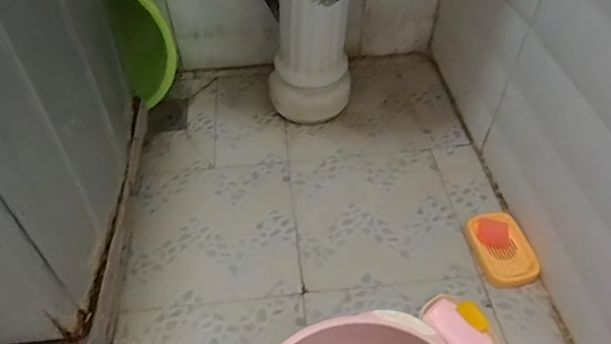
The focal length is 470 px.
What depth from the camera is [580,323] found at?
2.229ft

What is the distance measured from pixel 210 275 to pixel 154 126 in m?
0.395

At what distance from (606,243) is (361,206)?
40.1 cm

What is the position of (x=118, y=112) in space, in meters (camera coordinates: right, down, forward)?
(-0.320, -0.102, 0.802)

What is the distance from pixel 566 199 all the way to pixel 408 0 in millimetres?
578

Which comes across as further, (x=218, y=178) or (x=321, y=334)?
(x=218, y=178)

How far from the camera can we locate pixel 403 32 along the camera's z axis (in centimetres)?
111.1

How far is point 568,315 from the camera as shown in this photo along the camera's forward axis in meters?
0.703

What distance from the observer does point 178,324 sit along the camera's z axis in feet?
2.437

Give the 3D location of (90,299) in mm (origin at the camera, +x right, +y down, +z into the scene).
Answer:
(-307, 182, 670)

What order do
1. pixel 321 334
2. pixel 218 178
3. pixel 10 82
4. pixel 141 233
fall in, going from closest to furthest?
pixel 10 82
pixel 321 334
pixel 141 233
pixel 218 178

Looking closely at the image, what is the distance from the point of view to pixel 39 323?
1.869 ft

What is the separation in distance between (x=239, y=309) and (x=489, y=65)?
62.9cm

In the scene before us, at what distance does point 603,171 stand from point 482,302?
27.9 cm

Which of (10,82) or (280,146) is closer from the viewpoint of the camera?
(10,82)

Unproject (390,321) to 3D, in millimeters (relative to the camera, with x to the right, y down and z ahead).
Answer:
(110, 191, 602)

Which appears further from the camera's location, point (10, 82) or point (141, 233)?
point (141, 233)

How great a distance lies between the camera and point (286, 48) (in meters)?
0.935

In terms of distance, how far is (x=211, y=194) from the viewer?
0.924m

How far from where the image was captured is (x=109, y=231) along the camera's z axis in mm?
735

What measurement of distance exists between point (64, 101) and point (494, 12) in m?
0.709

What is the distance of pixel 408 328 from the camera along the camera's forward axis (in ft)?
1.953

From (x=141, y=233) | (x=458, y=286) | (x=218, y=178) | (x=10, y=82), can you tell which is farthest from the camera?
(x=218, y=178)
